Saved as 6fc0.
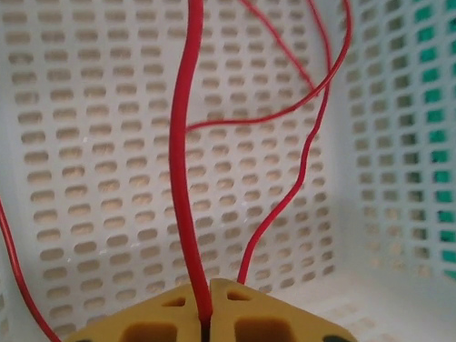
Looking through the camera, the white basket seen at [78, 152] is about 170 mm away.
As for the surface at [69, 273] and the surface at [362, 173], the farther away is the surface at [362, 173].
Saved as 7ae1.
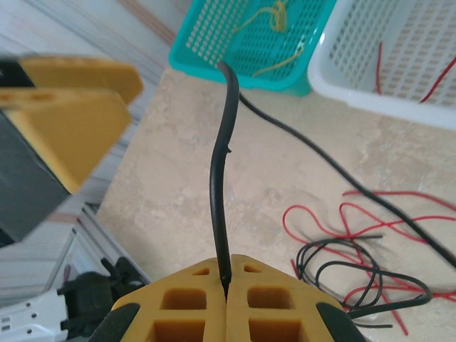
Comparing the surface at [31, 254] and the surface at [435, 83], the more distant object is the surface at [31, 254].
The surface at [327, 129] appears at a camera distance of 403 mm.
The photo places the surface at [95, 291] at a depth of 423 mm.
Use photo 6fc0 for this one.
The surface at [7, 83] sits 157 mm from the camera.
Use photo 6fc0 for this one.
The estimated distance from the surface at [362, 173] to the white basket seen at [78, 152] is 165 mm.
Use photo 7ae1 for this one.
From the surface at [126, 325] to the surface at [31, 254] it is 784 mm.
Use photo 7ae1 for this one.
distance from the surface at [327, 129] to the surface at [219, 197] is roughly 367 mm
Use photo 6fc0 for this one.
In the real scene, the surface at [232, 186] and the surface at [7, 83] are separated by 125 mm, point to point.
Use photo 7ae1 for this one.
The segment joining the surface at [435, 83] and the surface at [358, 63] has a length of 92 mm.
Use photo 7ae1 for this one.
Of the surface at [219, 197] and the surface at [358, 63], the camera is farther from the surface at [358, 63].
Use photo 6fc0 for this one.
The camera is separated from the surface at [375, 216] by 220 mm.
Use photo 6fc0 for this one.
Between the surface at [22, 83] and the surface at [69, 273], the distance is 95 mm.
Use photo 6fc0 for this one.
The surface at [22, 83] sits 160 mm from the camera.
